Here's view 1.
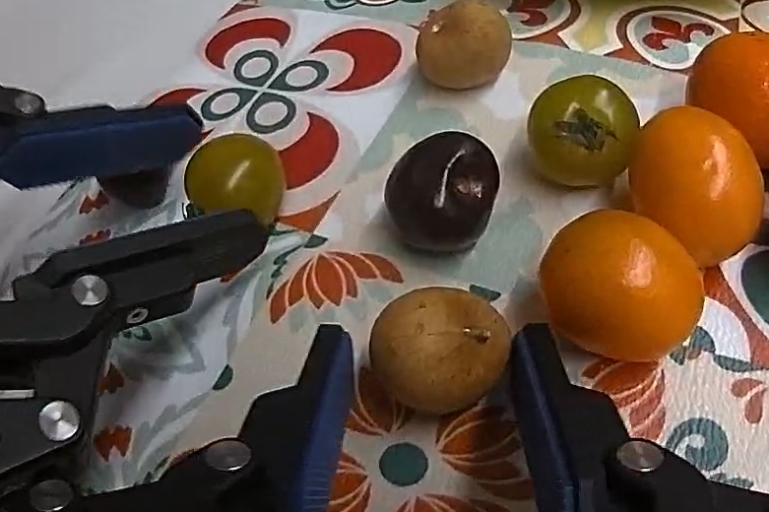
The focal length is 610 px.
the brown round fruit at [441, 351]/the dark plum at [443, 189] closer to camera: the brown round fruit
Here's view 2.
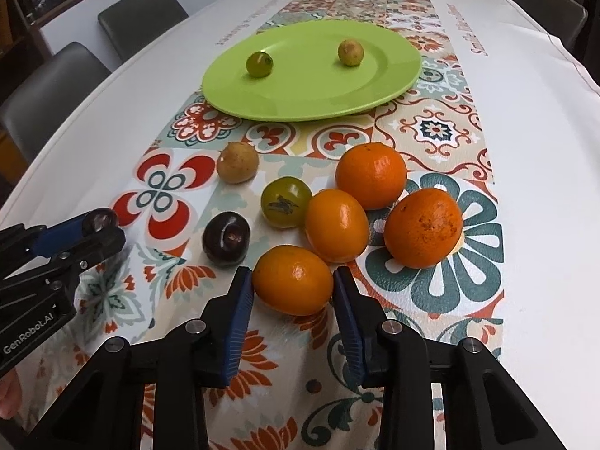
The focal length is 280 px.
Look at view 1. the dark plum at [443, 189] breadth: 2.6cm
